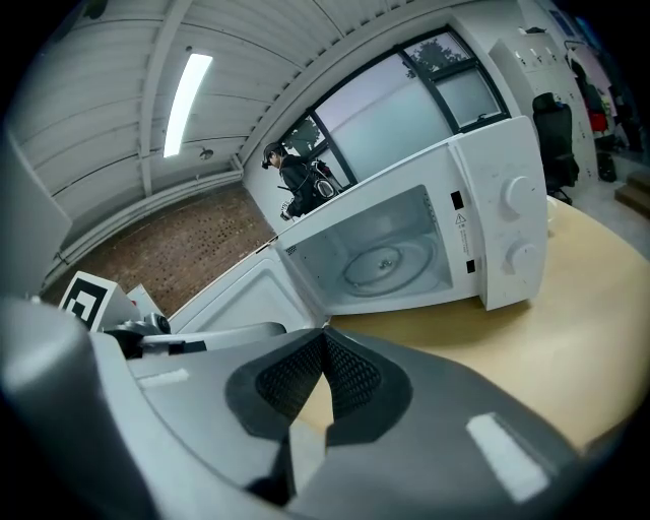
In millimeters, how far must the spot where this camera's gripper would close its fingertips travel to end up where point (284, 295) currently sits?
224

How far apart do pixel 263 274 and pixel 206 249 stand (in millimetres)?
2755

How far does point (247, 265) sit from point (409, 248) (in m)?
0.40

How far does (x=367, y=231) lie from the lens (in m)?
0.50

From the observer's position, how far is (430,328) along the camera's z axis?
0.21 metres

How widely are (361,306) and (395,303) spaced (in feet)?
0.24

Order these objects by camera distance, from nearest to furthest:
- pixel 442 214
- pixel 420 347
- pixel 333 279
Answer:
pixel 442 214
pixel 420 347
pixel 333 279

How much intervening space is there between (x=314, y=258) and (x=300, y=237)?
0.15 meters

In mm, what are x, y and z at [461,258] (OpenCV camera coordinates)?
(190, 2, 172)

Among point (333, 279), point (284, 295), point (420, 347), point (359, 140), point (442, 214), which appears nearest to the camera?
point (442, 214)

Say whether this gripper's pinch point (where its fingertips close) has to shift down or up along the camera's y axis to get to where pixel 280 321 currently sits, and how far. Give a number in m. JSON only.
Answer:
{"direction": "down", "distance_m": 0.078}

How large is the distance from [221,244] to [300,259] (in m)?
2.79

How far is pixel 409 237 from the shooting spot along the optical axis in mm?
424

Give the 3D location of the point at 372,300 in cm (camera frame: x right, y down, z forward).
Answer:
(9.6, 8.8, 30.0)

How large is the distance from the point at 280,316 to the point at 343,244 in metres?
0.34

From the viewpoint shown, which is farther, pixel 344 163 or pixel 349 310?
pixel 344 163

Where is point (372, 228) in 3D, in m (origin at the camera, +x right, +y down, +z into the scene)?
(0.154, -0.095, 0.486)

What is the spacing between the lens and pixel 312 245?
0.43 metres

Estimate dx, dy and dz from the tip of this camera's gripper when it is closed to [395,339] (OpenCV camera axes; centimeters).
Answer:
(13.0, 9.2, 12.9)

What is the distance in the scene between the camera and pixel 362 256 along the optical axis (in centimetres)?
51.2

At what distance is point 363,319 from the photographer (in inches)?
12.68

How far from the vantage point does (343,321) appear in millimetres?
350

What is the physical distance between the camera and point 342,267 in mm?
502

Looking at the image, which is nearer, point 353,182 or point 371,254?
point 371,254

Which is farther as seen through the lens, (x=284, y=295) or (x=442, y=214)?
(x=284, y=295)

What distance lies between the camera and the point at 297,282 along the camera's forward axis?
1.102 feet

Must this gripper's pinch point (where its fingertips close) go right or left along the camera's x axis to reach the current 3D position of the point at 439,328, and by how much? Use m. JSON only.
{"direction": "right", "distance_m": 0.192}
